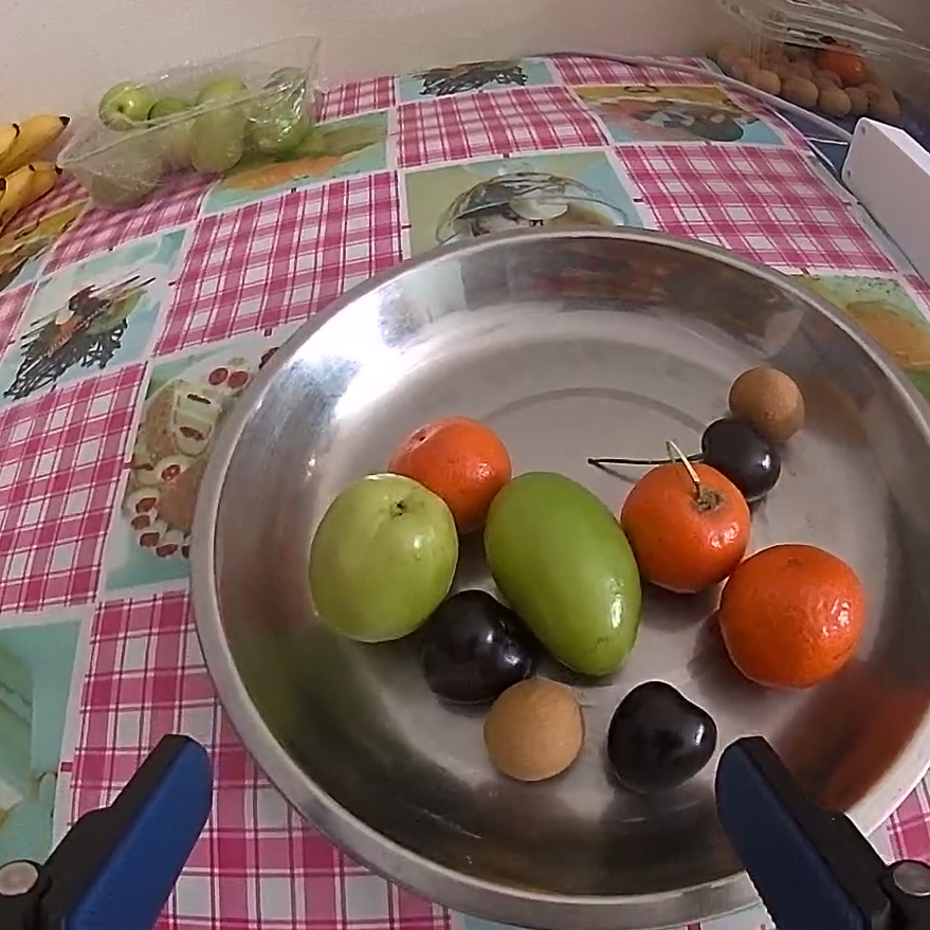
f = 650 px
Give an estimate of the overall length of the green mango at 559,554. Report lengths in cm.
5.2 cm.
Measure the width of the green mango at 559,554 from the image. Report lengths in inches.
1.3 in.
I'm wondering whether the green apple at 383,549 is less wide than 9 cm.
Yes.
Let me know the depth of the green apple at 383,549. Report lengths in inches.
5.8 in.
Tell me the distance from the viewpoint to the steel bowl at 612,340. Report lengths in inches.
9.0 in.
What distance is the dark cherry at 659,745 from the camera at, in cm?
14.5 cm.
